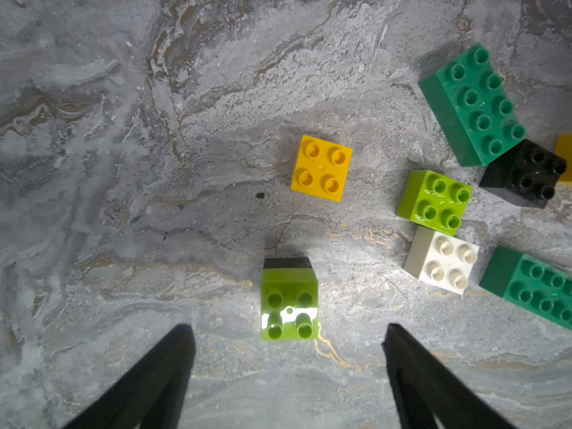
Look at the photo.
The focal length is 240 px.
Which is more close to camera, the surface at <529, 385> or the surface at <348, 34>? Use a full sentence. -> Of the surface at <529, 385> and the surface at <348, 34>, nearest the camera position is the surface at <348, 34>.
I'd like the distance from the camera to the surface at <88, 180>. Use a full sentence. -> The distance from the camera to the surface at <88, 180> is 6.3 in.
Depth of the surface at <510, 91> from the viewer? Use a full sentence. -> The image puts the surface at <510, 91> at a depth of 6.4 in.
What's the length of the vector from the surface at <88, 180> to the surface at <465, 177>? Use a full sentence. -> In the real scene, the surface at <88, 180> and the surface at <465, 177> are separated by 10.1 in, point to point.
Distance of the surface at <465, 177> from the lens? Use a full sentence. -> In this image, the depth of the surface at <465, 177> is roughly 6.6 in.
